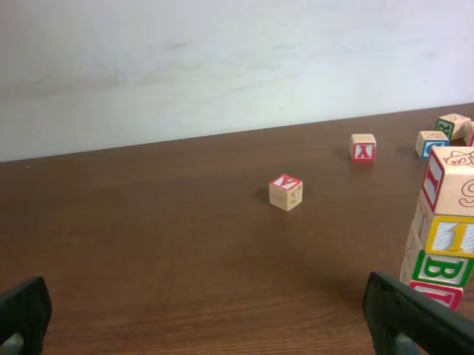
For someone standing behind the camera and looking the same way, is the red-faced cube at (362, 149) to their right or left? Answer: right
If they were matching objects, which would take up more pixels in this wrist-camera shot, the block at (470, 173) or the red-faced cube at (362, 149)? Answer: the block
